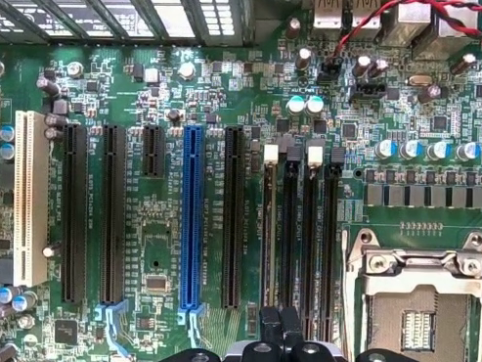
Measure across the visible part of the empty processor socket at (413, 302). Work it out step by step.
Real size ≈ 6.0 cm
Opposite edges: (362, 301), (479, 304)
Size in the image = √((479 − 362)² + (304 − 301)²) = 117 px
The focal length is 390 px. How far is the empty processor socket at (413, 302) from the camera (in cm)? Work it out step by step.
Depth = focal length × real size ÷ size in the image = 390 × 6.0 ÷ 117 = 20.0 cm
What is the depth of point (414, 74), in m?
0.194
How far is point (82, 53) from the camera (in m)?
0.198
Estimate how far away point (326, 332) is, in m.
0.194
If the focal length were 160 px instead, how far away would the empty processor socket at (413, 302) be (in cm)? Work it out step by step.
Depth = focal length × real size ÷ size in the image = 160 × 6.0 ÷ 117 = 8.2 cm
